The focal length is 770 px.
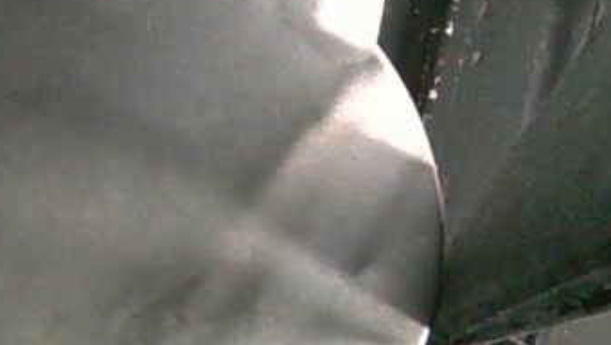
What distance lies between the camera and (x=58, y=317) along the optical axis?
8.6 cm

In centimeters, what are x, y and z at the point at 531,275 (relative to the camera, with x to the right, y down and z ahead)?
(2.2, 1.0, 8.3)

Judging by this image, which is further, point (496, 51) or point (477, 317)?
point (496, 51)

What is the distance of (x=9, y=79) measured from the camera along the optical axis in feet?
0.304

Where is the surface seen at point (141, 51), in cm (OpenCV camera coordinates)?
(-2.1, -1.6, 9.8)

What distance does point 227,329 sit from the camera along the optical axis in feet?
0.297

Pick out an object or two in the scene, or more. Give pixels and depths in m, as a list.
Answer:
- round metal disc (108,230): 0.090 m

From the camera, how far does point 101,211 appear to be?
0.091 meters

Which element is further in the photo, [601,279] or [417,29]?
[417,29]

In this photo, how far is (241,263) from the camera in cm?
9.3

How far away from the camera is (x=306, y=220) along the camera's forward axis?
0.097 meters

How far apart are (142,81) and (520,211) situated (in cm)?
4.7

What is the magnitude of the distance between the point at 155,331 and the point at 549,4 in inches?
12.66

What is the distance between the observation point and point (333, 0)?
0.107m

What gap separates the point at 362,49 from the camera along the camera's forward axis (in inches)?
4.16

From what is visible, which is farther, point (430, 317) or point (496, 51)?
point (496, 51)
